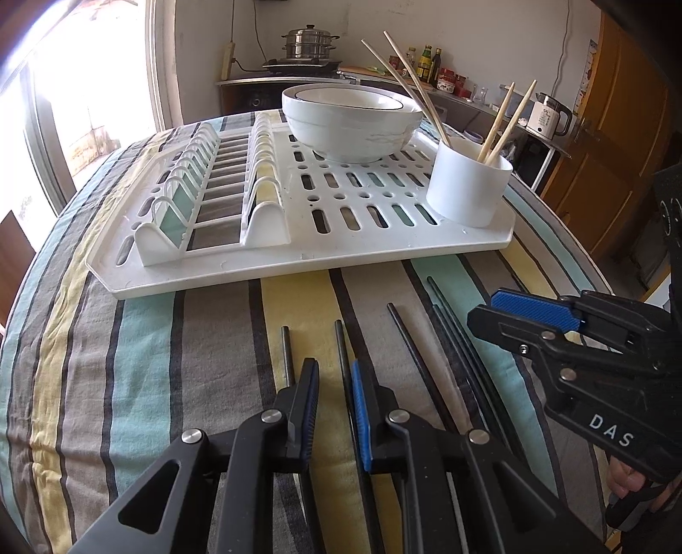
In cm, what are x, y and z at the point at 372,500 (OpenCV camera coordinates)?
(1.6, 9.2, 9.3)

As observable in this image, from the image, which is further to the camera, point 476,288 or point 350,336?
point 476,288

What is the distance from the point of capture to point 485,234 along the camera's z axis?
194 mm

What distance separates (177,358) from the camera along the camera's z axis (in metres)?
0.123

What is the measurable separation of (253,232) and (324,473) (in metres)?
0.141

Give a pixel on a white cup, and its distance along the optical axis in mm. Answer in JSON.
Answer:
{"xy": [467, 183], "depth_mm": 172}

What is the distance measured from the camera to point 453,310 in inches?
6.28

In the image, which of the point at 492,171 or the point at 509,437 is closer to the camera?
the point at 509,437

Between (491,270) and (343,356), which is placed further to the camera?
(491,270)

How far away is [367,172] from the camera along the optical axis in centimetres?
24.9

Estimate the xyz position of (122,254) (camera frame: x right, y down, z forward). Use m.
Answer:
(-0.168, -0.034, 0.150)

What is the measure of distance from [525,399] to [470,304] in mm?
77

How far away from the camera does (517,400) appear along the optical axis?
0.126m

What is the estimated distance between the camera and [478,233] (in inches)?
7.67

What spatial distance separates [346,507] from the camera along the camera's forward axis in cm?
9.0

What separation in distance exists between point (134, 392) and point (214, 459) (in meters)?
0.089

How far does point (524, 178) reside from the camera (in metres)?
1.130

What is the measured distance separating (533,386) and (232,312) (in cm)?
19.9

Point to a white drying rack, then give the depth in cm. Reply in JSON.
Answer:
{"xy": [299, 264], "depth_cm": 15.1}
